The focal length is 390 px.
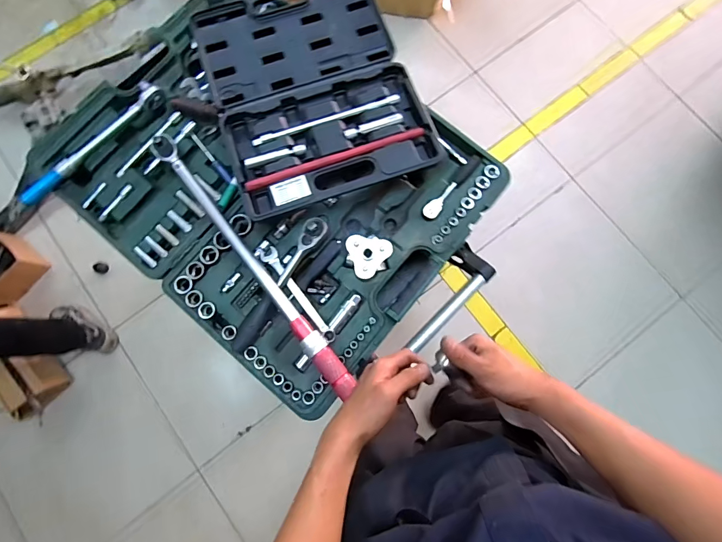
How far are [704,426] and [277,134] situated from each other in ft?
6.107

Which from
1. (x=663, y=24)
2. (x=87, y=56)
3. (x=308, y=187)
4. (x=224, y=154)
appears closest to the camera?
(x=308, y=187)

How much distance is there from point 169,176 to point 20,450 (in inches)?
51.63

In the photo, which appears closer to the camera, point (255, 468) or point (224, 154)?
point (224, 154)

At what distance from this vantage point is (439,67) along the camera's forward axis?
178.8 centimetres

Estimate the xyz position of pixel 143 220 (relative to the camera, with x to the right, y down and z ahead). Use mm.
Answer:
(-379, -88, 651)

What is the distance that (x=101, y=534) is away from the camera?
1331 mm

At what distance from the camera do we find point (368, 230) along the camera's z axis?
0.676 meters

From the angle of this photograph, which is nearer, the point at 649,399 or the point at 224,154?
the point at 224,154

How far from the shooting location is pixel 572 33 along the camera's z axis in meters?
1.743

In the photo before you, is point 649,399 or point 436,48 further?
point 436,48

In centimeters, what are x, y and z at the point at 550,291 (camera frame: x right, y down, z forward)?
(74.7, 7.8, 158.2)

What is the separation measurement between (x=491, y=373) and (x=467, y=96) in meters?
1.411

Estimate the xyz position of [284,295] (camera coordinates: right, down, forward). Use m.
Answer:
(-0.119, 0.037, 0.601)

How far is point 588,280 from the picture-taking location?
1.573 metres

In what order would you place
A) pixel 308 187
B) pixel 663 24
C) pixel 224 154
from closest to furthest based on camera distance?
1. pixel 308 187
2. pixel 224 154
3. pixel 663 24

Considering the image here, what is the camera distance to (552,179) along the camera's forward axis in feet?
5.169

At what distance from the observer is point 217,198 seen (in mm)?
661

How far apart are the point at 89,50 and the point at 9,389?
4.431 feet

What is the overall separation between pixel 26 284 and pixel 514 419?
68.85 inches

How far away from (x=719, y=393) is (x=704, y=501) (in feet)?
5.143

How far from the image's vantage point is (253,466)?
1.425 m

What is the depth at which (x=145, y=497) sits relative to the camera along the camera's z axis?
1382mm
